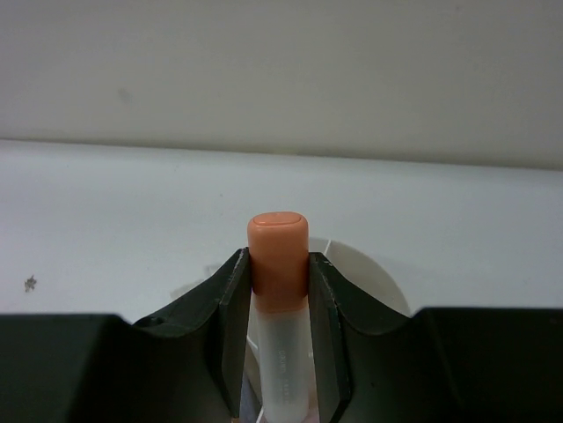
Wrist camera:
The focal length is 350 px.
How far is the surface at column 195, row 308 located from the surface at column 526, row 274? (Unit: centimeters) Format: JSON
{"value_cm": 35.5}

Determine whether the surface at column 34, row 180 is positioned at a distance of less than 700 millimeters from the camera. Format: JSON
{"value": true}

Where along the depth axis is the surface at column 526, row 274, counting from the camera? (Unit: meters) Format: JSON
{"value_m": 0.327}

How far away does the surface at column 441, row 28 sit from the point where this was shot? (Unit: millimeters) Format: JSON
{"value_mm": 347}

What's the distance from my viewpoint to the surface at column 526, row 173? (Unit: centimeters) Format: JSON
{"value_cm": 41.7}

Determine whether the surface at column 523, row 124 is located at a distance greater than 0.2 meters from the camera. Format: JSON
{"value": true}

